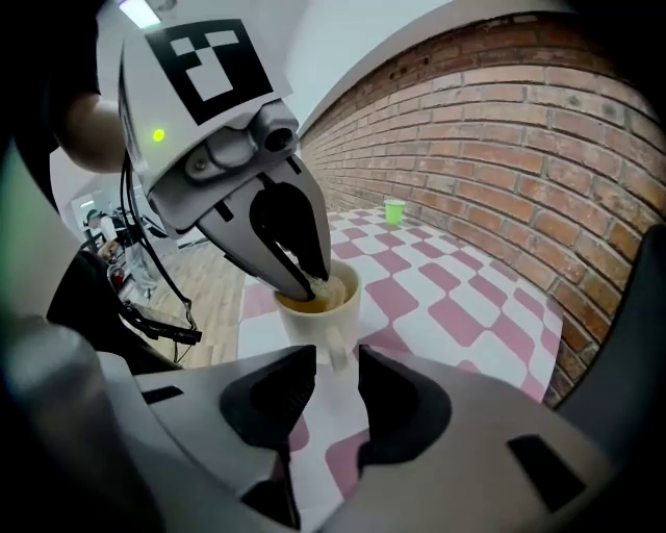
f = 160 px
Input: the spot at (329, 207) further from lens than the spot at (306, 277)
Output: Yes
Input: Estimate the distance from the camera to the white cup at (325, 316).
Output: 11.6cm
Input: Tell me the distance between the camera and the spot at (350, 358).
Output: 17.4cm
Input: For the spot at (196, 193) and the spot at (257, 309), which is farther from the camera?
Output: The spot at (257, 309)
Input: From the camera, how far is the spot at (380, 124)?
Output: 59.9cm
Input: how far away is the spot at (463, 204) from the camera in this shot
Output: 38.7cm
